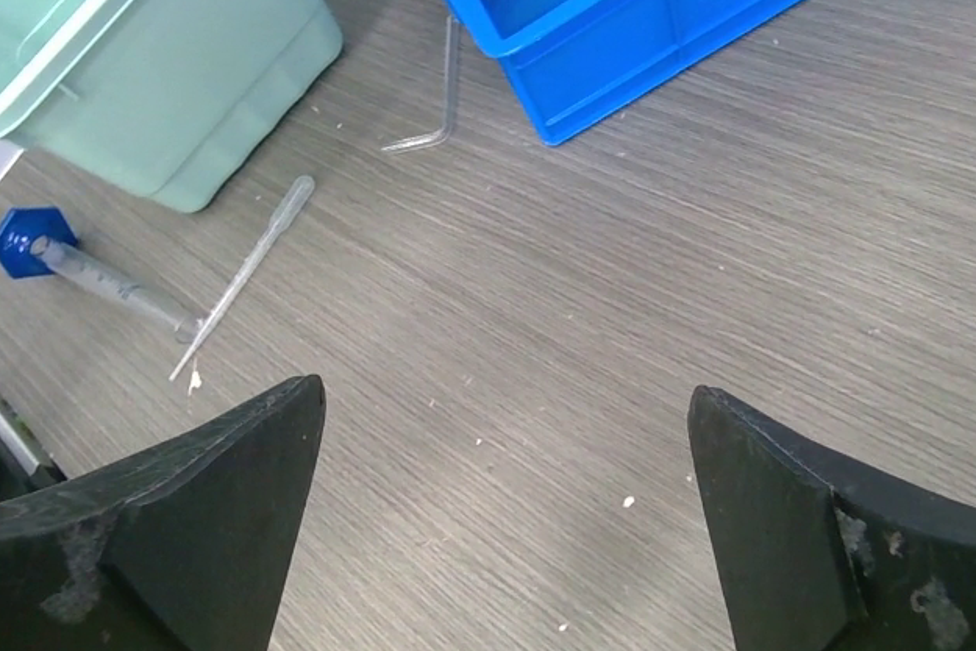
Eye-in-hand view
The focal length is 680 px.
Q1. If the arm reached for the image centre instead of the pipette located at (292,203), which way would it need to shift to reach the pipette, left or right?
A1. left

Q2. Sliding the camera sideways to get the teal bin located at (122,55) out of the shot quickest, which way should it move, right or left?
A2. right

